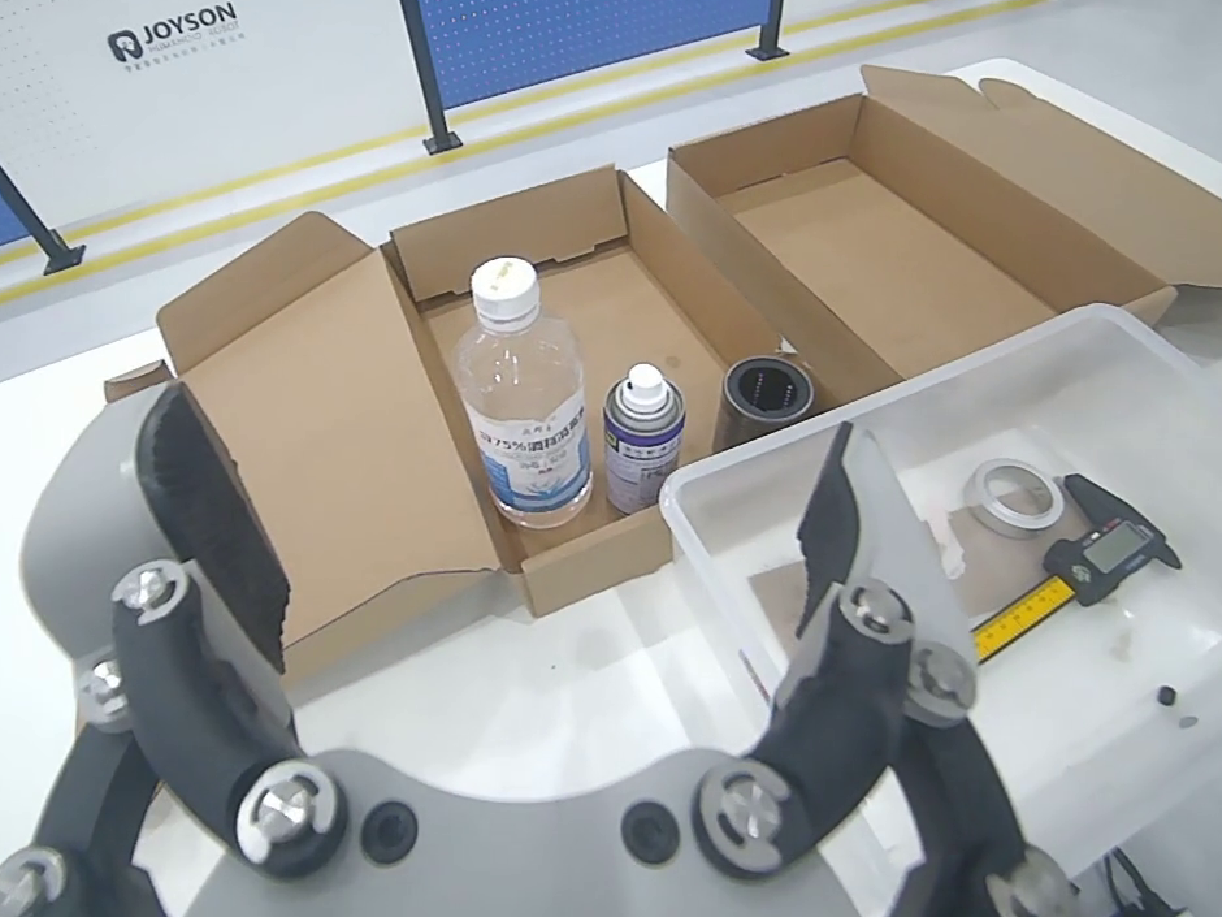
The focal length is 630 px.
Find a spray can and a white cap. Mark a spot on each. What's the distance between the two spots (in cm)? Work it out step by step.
Spray can: pixel (644, 406), depth ~ 32.8 cm
White cap: pixel (506, 286), depth ~ 27.7 cm
Gap across the image ~ 8.9 cm
Depth gap = 32.8 - 27.7 = 5.1 cm
Straight-line distance = sqrt(gap across the image**2 + depth gap**2) = sqrt(8.9**2 + 5.1**2) = 10.3 cm
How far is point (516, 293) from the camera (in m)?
0.274
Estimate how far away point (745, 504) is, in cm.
34.2
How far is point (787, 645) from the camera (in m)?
0.336
